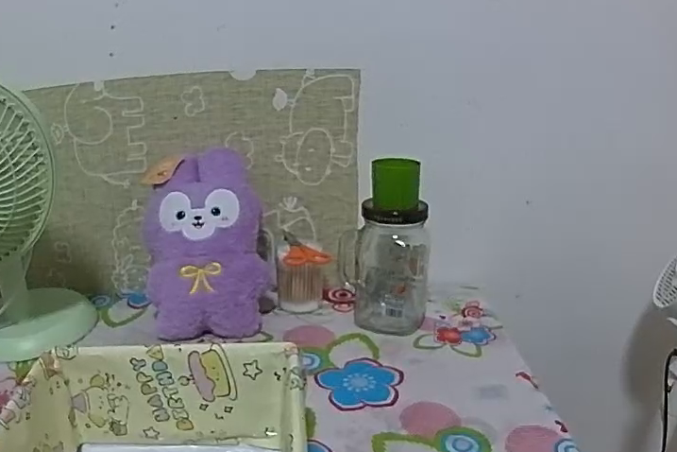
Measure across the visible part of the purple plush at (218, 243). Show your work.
Actual size ≈ 12.8 cm
Endpoints: (146, 247), (258, 242)
Size in pixels = √((258 - 146)² + (247 - 242)²) = 112 px
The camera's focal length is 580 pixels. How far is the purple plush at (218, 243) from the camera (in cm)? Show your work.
Depth = focal length × actual size / size in pixels = 580 × 12.8 / 112 = 66.3 cm
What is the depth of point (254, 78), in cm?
65.9
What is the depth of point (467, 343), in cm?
61.5
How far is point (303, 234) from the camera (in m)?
0.741
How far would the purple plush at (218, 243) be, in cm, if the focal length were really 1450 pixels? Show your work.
Depth = focal length × actual size / size in pixels = 1450 × 12.8 / 112 = 165.7 cm
